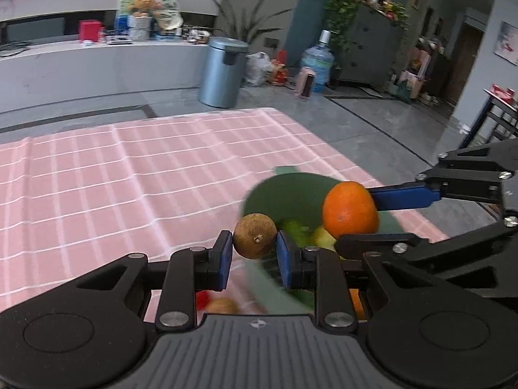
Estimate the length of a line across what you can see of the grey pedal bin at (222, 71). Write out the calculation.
Real size: about 23.3 cm
Edge pixels: (203, 69), (243, 77)
Apparent size = sqrt((243 - 203)^2 + (77 - 69)^2) = 41 px
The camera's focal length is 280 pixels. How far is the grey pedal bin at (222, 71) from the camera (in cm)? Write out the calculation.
Depth = focal length * real size / apparent size = 280 * 23.3 / 41 = 159.1 cm
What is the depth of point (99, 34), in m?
1.290
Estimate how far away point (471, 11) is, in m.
3.602
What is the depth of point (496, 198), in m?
0.115
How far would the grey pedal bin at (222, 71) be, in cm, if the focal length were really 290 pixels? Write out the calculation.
Depth = focal length * real size / apparent size = 290 * 23.3 / 41 = 164.8 cm
